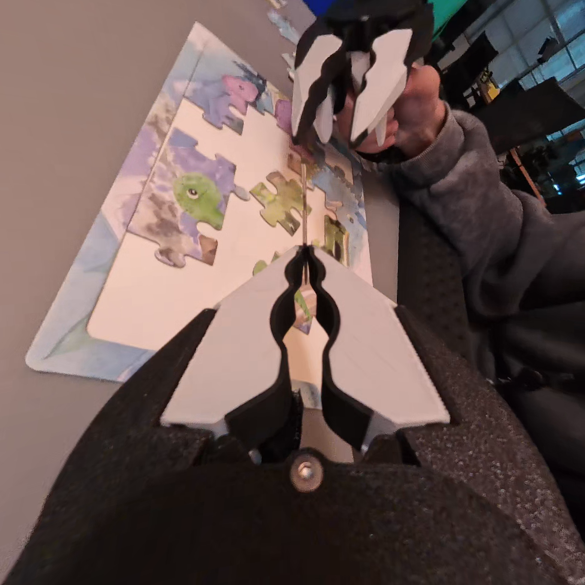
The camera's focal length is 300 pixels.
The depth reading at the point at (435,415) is 6.4 centimetres.
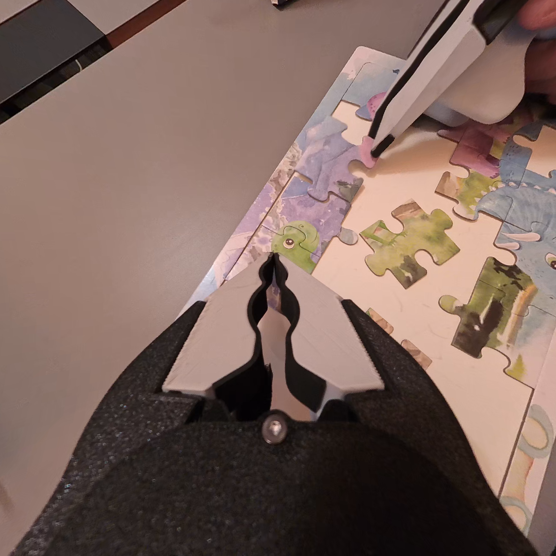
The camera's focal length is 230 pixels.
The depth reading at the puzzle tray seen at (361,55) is 19.7 centimetres.
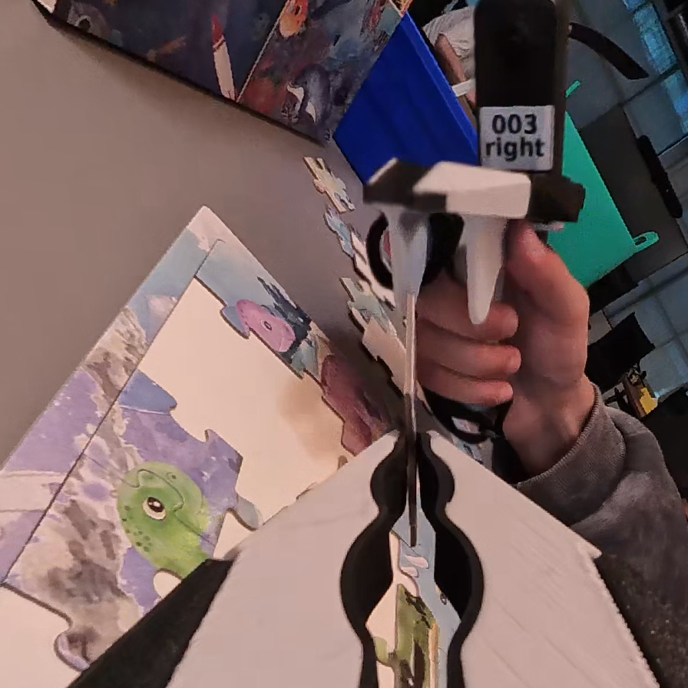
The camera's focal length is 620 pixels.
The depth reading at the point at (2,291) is 19.5 centimetres.
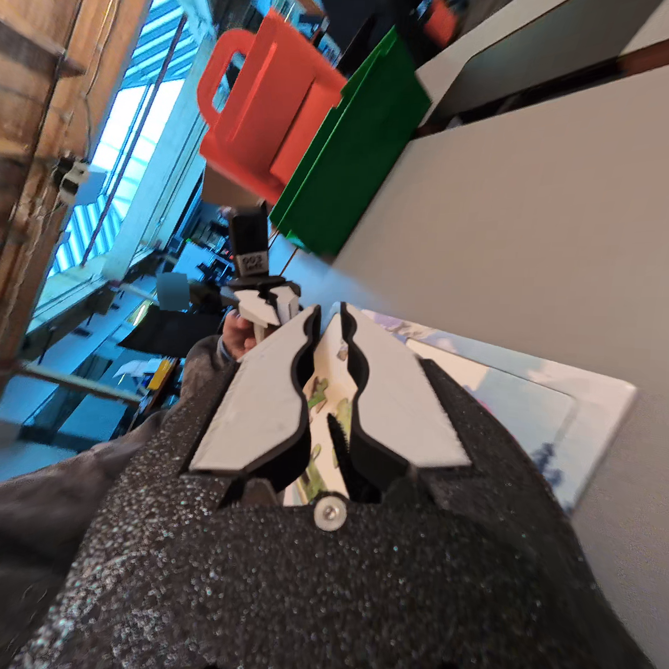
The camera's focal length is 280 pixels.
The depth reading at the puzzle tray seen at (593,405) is 12.1 centimetres.
